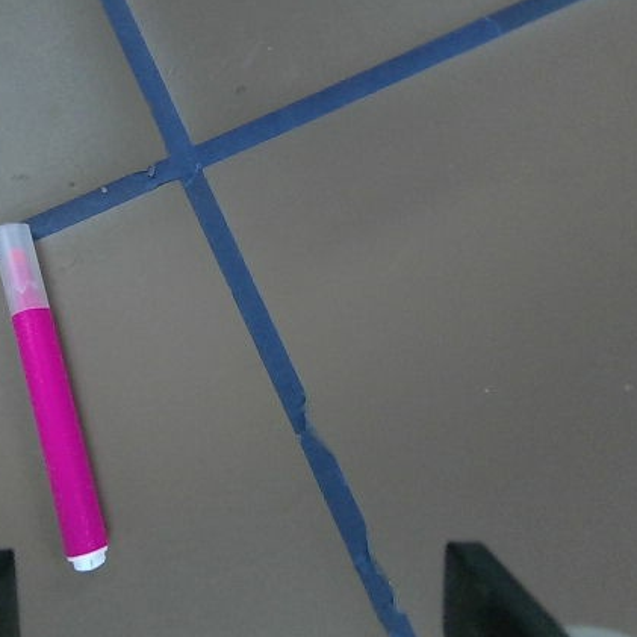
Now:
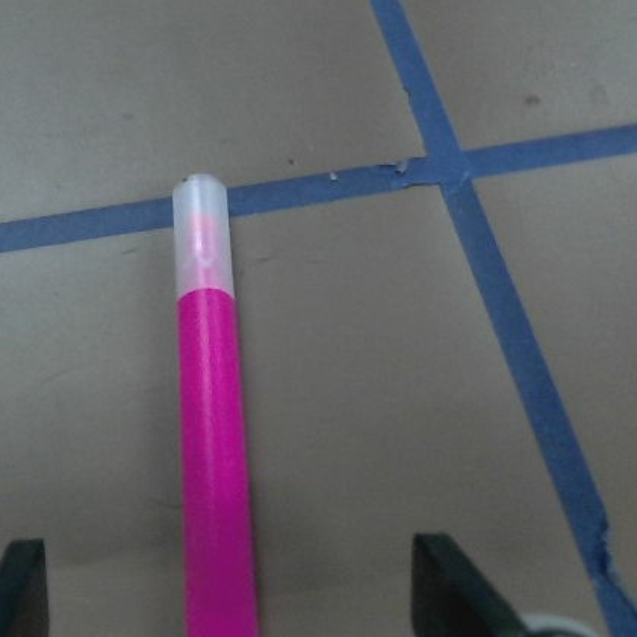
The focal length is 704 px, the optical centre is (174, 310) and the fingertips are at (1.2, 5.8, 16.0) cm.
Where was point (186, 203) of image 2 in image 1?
[1, 245]
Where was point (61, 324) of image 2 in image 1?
out of view
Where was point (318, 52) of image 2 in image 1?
[75, 79]
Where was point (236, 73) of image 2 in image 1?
[17, 114]
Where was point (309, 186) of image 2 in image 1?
[88, 202]
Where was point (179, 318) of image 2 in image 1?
[16, 332]
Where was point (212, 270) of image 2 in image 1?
[28, 293]
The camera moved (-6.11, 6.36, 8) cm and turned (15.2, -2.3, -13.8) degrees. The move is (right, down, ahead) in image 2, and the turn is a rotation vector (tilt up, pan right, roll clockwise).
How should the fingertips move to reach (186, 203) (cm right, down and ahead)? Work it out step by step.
In image 1: (1, 245)
Lens distortion: small
Without the rotation = (1, 245) rotated by (-15.2, 2.3, 13.8) degrees = (28, 395)
Parallax in y = 395 − 203 = 192 px
Pixels from centre = 395 − 310 = 85 px
Depth = (focal length × move down − pixels from centre × move ahead) ÷ parallax = (704 × 6.36 − 85 × 8) ÷ 192 = (4477.44 − 680) ÷ 192 = 3797.44 ÷ 192 = 19.8 cm
Right of the camera = (x − centre x) × depth ÷ focal length = (186 − 174) × 19.8 ÷ 704 = 0.3 cm
Down from the camera = (y − centre y) × depth ÷ focal length = (203 − 310) × 19.8 ÷ 704 = -3.0 cm
From the fingertips = (right, down, depth) − fingertips = (0.3, -3.0, 19.8) − (1.2, 5.8, 16.0) = (-0.9, -8.8, 3.8) cm
Would the fingertips close on that exact spot? no
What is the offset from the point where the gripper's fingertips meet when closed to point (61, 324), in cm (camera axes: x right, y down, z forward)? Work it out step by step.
In image 1: out of view, so can't triangulate
Depth by eye ≈ 19.4 cm
Right of the camera = (x − centre x) × depth ÷ focal length = (61 − 174) × 19.4 ÷ 704 = -3.1 cm
Down from the camera = (y − centre y) × depth ÷ focal length = (324 − 310) × 19.4 ÷ 704 = 0.4 cm
From the fingertips = (right, down, depth) − fingertips = (-3.1, 0.4, 19.4) − (1.2, 5.8, 16.0) = (-4.3, -5.4, 3.4) cm
Would the fingertips close on that exact spot? no
